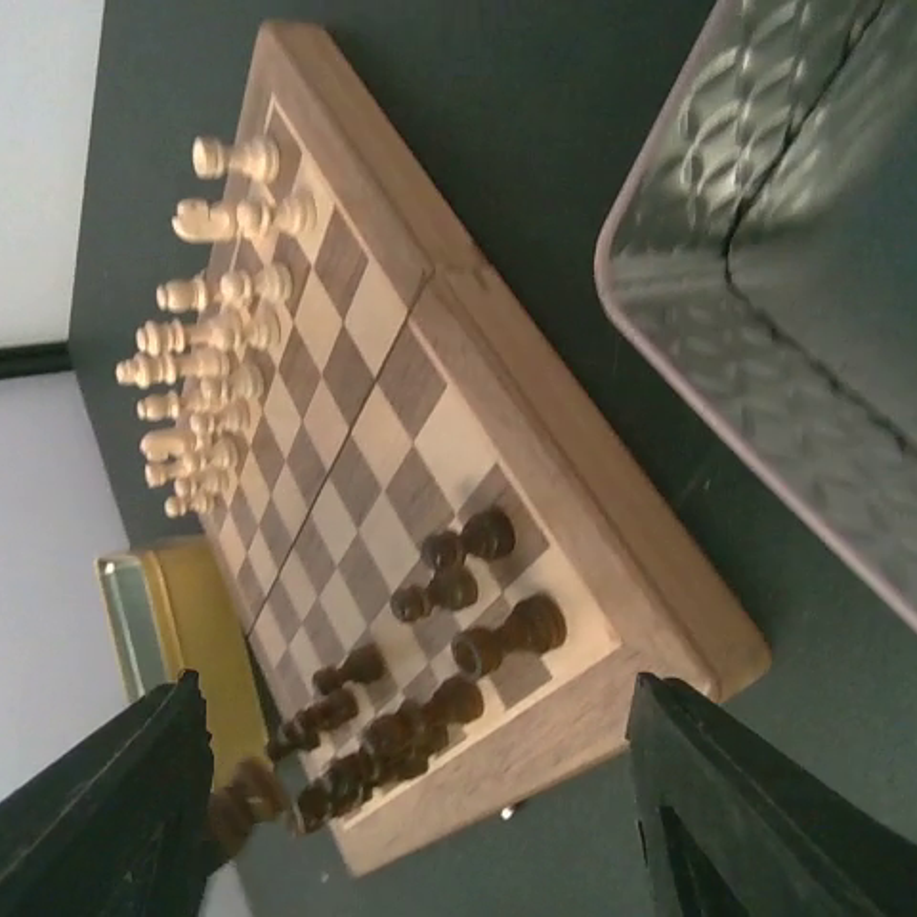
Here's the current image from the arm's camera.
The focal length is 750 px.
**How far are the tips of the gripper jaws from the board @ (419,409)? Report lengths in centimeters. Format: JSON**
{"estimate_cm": 16.4}

